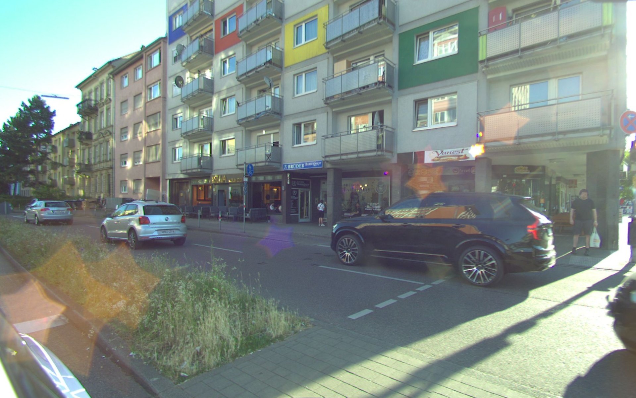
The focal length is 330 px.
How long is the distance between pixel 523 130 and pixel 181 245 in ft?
39.1

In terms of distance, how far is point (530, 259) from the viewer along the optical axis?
5.73 metres

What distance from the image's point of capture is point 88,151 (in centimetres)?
4516

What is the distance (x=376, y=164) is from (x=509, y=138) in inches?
222

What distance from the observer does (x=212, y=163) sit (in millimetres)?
24726

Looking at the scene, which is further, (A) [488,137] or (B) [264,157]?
(B) [264,157]

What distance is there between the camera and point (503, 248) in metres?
5.85

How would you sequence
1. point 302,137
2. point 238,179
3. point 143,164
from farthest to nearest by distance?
point 143,164 → point 238,179 → point 302,137

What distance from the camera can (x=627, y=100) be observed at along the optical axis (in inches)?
390

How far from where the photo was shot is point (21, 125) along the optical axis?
146ft

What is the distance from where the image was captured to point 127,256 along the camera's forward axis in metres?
8.99

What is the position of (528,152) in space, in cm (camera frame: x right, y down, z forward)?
(755, -154, 1156)

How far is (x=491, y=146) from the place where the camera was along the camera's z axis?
11810mm

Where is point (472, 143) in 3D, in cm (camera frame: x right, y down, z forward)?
(614, -202, 1269)

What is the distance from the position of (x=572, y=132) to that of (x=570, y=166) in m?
7.43

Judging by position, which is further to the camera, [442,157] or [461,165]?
[461,165]

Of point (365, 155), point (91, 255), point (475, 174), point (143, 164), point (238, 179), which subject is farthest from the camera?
point (143, 164)

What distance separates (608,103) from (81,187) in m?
55.6

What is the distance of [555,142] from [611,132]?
1.42 metres

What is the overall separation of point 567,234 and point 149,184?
33.8 metres

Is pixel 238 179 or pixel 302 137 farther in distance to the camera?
pixel 238 179

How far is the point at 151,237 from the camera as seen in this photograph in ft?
31.6

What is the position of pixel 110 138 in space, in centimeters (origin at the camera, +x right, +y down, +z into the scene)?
(-2377, -673, 3877)
